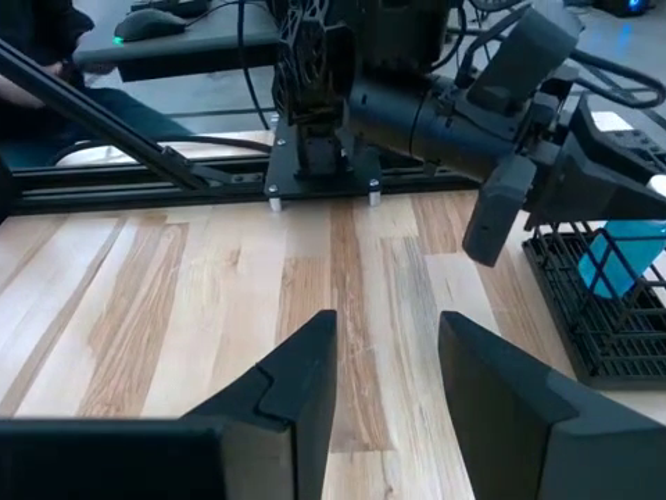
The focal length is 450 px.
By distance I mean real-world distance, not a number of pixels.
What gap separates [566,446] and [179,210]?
0.497 meters

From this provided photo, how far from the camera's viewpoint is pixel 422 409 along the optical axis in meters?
0.298

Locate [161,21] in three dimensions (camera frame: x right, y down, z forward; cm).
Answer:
(-30.3, -40.4, 79.7)

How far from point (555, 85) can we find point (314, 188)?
25.4 centimetres

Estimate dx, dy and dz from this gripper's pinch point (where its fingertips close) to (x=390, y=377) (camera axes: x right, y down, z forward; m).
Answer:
(0.027, 0.072, 0.210)

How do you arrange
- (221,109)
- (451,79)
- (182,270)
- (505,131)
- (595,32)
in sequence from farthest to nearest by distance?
1. (595,32)
2. (221,109)
3. (182,270)
4. (451,79)
5. (505,131)

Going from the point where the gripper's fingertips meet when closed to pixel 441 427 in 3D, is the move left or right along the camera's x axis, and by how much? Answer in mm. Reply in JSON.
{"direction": "right", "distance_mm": 57}

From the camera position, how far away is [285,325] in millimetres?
364

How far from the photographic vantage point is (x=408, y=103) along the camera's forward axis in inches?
11.25

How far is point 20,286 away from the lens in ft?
1.382

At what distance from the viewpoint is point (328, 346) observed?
0.084 meters

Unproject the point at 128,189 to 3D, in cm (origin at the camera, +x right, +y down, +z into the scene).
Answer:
(-23.2, -6.8, 51.3)

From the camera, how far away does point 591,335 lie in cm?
31.2

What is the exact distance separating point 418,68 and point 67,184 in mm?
453

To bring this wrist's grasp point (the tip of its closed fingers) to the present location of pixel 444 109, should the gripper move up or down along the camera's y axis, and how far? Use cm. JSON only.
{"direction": "up", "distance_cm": 10.6}

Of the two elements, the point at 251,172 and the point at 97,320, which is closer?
the point at 97,320

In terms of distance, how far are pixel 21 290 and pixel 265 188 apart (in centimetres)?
24.6

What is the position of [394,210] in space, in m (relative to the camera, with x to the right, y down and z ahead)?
(0.066, -0.042, 0.476)

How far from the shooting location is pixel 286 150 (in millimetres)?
532

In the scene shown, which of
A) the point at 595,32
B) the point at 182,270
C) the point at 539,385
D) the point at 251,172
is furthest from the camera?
the point at 595,32

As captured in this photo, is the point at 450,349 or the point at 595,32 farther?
the point at 595,32

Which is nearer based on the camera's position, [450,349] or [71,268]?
[450,349]

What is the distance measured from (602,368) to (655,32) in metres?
4.560

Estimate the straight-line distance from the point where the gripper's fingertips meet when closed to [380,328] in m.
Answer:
0.251

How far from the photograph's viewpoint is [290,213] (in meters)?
0.484

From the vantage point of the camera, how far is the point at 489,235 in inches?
9.13

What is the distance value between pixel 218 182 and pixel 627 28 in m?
4.550
